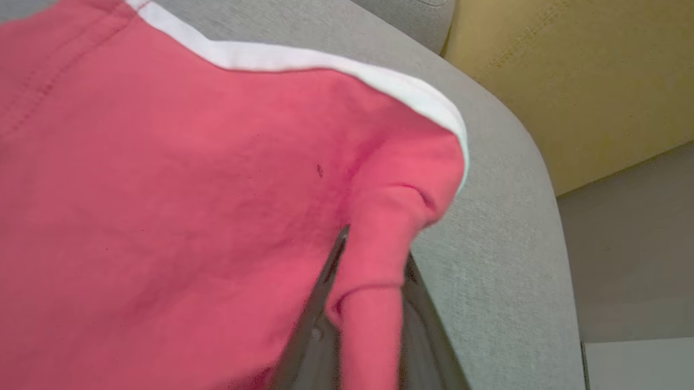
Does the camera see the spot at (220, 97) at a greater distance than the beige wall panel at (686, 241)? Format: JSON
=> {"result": false}
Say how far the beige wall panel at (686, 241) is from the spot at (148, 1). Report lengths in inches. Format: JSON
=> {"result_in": 22.6}
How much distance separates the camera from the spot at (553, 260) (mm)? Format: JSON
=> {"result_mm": 243}
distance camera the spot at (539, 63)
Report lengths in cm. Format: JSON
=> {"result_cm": 34.2}
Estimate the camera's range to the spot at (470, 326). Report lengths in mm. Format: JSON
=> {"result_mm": 171}
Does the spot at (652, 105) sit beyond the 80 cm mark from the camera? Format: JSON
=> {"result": false}
